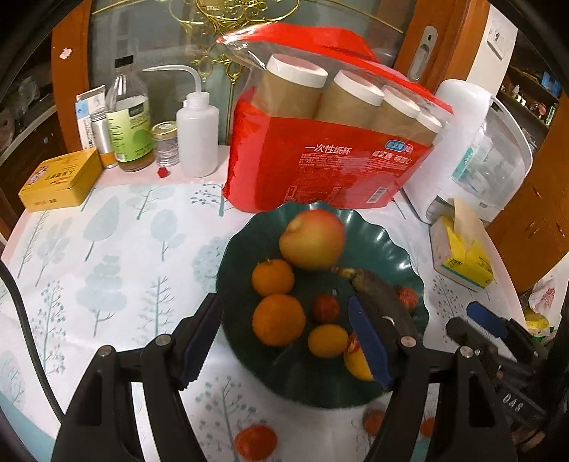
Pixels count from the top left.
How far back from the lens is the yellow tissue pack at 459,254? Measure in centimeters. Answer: 26.3 centimeters
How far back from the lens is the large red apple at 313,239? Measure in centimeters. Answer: 20.7 centimeters
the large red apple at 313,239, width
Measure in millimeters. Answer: 61 millimeters
